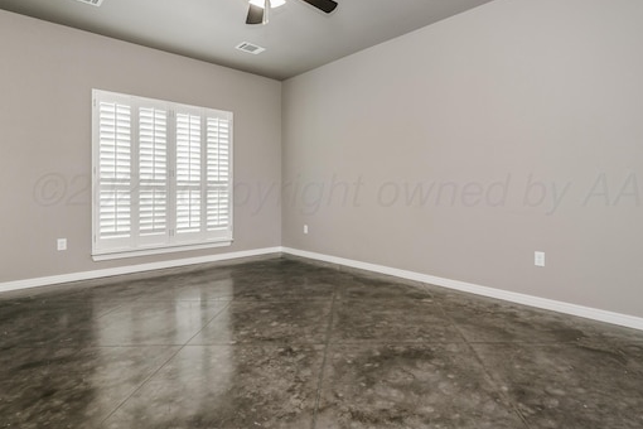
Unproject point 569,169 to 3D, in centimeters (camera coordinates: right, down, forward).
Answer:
(214, -39, 259)

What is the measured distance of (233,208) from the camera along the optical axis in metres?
5.25

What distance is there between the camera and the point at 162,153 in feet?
14.9

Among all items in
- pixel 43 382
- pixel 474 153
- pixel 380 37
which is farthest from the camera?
pixel 380 37

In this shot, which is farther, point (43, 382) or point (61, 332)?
point (61, 332)

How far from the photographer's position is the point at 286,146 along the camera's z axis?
558 centimetres

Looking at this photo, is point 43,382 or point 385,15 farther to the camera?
point 385,15

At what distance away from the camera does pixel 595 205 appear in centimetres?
247

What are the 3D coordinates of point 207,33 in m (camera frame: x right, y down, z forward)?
(-1.33, -2.16, 3.89)

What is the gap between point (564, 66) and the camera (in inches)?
100

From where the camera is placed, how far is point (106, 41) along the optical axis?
4122 millimetres

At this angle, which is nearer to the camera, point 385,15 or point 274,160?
point 385,15

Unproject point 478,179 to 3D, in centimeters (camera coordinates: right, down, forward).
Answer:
(162, -36, 318)

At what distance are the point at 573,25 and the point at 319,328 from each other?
3.26 meters

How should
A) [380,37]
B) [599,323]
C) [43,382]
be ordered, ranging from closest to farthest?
[43,382]
[599,323]
[380,37]

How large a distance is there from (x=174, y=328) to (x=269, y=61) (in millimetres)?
3700

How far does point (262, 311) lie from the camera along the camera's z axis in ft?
9.85

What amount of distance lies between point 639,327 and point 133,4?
5307 mm

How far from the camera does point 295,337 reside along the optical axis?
244 centimetres

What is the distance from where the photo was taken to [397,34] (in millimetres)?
3728

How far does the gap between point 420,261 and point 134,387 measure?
2.87 m

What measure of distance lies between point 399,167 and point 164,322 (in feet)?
9.36

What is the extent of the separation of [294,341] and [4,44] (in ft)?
13.9
